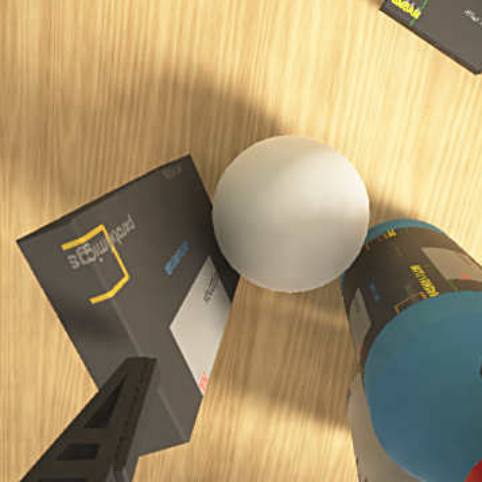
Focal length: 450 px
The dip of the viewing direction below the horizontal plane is 71 degrees.
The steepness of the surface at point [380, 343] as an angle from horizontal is 90 degrees.
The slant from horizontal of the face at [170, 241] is 90 degrees.
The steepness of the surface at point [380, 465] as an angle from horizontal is 90 degrees.
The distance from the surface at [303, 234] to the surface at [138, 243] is 5.9 cm.
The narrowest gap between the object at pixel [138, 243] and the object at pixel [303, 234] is 0.5 cm.
